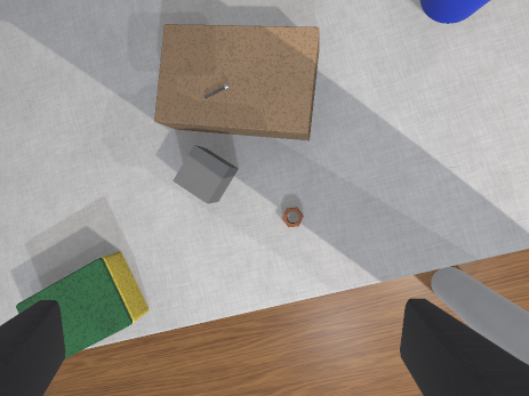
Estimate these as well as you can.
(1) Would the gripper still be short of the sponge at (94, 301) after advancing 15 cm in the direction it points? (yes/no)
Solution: Yes.
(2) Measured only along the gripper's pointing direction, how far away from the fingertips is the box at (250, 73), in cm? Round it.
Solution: About 22 cm.
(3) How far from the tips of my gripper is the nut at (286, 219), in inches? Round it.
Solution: About 9 in.
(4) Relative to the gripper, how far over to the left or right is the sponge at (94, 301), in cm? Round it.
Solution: 12 cm to the left.
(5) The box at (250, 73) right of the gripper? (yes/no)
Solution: Yes.
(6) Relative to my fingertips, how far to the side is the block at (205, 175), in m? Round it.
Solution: 0.02 m to the left.
